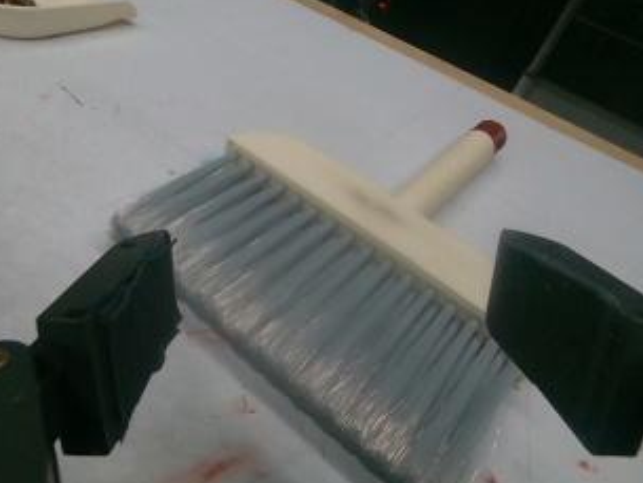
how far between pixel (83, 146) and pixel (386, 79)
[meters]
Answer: Approx. 0.247 m
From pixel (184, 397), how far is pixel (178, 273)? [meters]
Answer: Approx. 0.042 m
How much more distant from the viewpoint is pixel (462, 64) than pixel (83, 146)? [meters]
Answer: Approx. 1.471 m
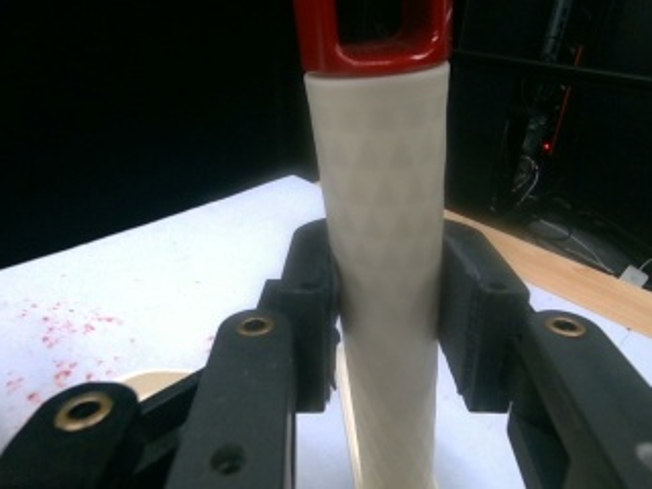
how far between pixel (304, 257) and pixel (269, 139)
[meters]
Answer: Approx. 1.163 m
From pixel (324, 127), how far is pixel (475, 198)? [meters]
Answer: Approx. 1.450 m
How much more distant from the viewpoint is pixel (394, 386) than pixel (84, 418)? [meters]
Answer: Approx. 0.038 m
